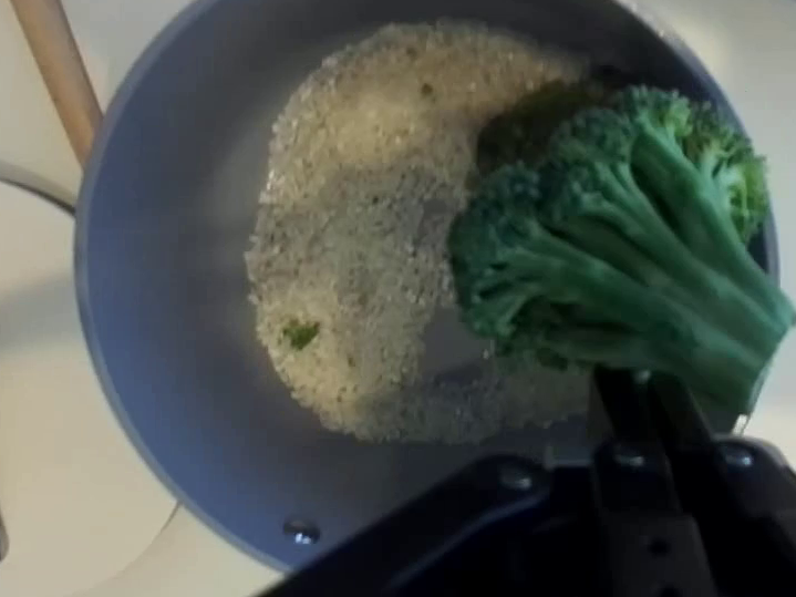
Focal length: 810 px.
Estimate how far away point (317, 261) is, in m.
0.33
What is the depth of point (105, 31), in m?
0.33
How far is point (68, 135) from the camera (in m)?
0.33
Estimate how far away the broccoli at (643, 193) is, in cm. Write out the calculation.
Actual size ≈ 5.7 cm
Opposite edges: (600, 366), (669, 92)
Size in pixels = √((669 - 600)² + (366 - 92)²) = 283 px
Depth = focal length · actual size / size in pixels = 810 · 5.7 / 283 = 16.3 cm
